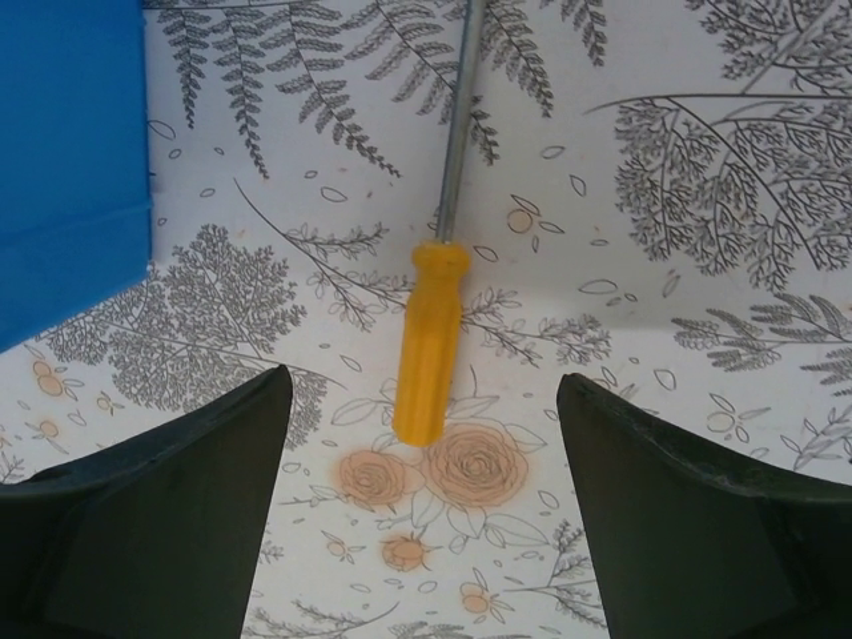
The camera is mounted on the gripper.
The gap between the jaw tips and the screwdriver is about 3.6 cm.
